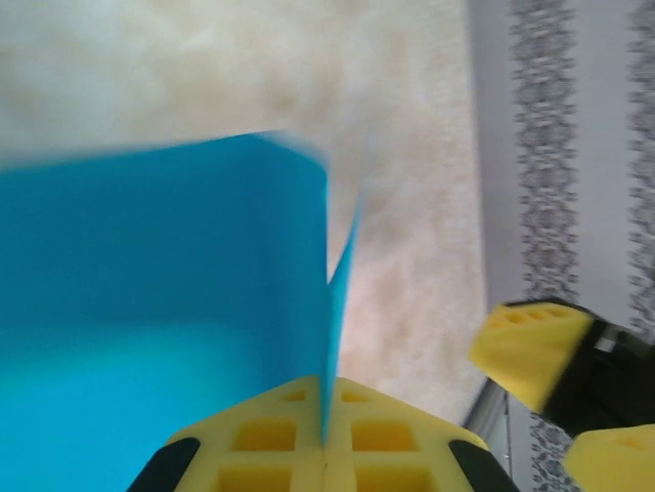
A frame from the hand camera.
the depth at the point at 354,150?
28.2 centimetres
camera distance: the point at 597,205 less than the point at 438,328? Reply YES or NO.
NO
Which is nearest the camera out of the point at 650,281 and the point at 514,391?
the point at 514,391
